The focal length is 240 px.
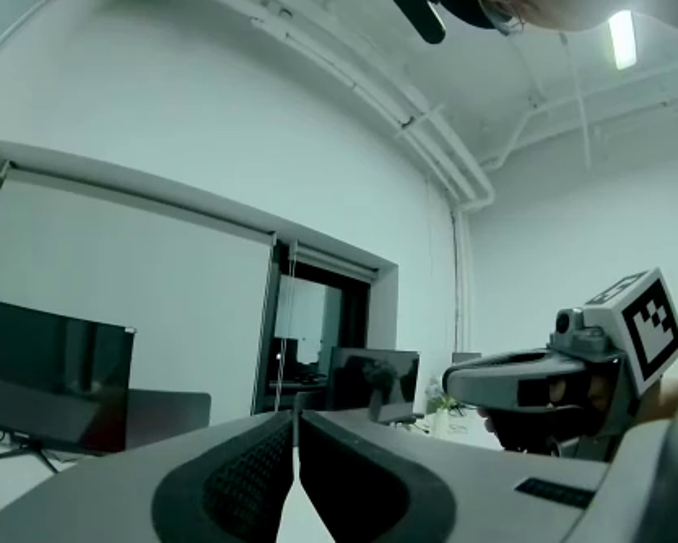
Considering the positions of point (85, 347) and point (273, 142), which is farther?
point (273, 142)

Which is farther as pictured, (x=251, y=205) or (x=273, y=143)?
(x=273, y=143)

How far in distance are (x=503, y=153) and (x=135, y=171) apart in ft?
10.196

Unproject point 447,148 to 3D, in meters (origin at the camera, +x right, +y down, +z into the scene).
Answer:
(1.045, -1.153, 2.193)

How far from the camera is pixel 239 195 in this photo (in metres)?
1.013

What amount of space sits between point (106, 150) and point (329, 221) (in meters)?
1.103

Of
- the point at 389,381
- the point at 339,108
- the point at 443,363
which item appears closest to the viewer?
the point at 389,381

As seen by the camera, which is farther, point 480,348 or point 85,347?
point 480,348

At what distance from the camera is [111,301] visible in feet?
2.300

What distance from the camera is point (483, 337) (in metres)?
2.448

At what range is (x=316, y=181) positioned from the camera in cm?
135.7

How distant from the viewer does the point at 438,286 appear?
2.186m

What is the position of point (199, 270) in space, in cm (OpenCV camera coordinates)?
(-61.4, -1.2, 97.4)

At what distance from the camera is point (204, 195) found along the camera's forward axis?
92.8 cm

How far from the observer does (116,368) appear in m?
0.447

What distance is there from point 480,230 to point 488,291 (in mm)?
717

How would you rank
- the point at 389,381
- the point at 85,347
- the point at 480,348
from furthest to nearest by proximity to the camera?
the point at 480,348 → the point at 389,381 → the point at 85,347

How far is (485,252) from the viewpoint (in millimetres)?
2657

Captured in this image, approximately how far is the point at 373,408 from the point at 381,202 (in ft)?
4.395

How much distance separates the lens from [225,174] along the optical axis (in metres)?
0.980

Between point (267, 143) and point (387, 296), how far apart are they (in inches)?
49.13

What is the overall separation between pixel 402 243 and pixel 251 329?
4.163 feet

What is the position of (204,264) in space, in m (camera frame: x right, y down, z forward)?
(-0.599, -0.042, 0.993)
